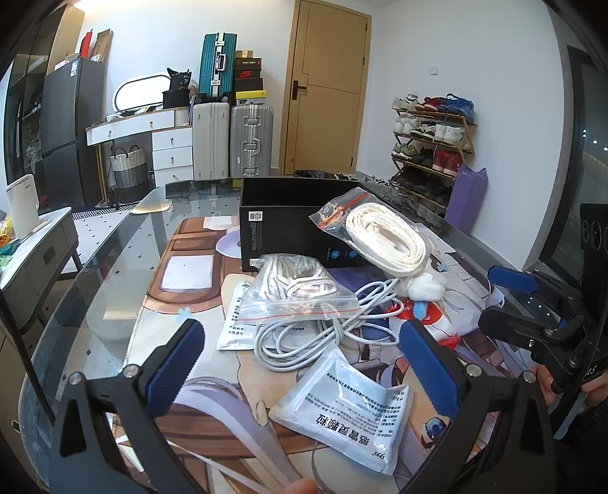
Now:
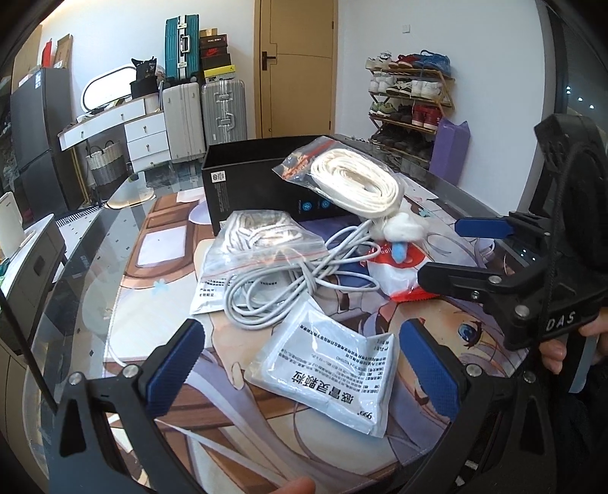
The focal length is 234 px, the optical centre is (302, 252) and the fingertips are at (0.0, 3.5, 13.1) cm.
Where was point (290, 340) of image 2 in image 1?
[316, 385]
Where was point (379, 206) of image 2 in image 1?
[407, 266]
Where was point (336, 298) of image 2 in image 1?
[358, 348]
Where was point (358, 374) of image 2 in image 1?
[374, 420]
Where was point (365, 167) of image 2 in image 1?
[397, 225]
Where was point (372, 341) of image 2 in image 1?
[389, 391]
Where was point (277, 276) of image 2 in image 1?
[305, 323]
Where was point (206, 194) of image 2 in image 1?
[240, 230]
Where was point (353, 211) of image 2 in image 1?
[382, 268]
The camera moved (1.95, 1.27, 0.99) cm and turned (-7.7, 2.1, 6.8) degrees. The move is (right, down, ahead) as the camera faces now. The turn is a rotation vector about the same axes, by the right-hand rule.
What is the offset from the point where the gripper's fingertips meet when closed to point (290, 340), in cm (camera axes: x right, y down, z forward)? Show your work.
In image 1: (316, 385)
Lens distortion: too large to triangulate
Depth by eye ≈ 12.9 cm
Right of the camera ≈ -0.7 cm
Down from the camera ≈ 5.1 cm
Offset = (right, down, depth) - fingertips = (-0.7, 5.1, 12.9) - (0.0, 3.5, 13.1) = (-0.7, 1.6, -0.2) cm
Would closing now pinch that exact spot? maybe
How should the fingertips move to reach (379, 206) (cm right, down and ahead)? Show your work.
In image 1: (407, 266)
Lens distortion: too large to triangulate
Depth by eye ≈ 17.2 cm
Right of the camera ≈ 5.9 cm
Down from the camera ≈ -3.5 cm
Offset = (right, down, depth) - fingertips = (5.9, -3.5, 17.2) - (0.0, 3.5, 13.1) = (5.9, -7.0, 4.1) cm
Would closing now pinch that exact spot? no
